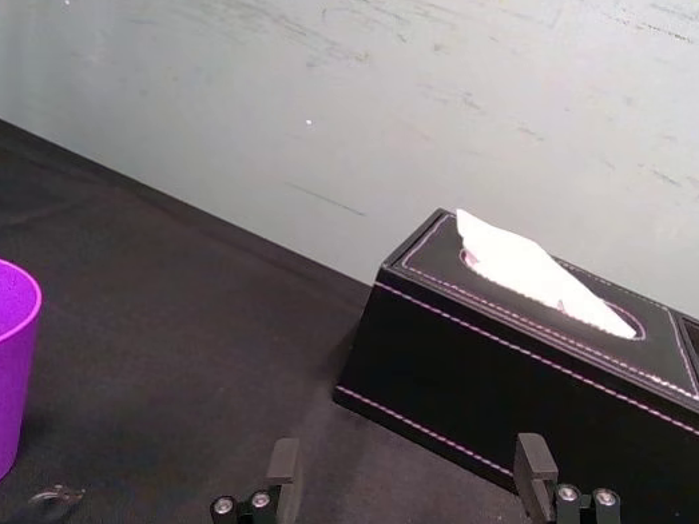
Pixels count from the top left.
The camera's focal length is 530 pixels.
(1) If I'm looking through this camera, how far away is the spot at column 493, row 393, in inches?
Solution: 10.5 in.
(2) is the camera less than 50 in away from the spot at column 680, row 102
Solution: Yep.
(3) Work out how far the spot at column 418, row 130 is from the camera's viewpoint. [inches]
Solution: 25.3 in.
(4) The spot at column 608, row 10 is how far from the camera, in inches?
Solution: 20.8 in.
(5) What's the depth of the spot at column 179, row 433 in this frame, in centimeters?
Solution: 25.9 cm.
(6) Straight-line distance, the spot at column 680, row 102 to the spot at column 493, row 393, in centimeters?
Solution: 44.0 cm.
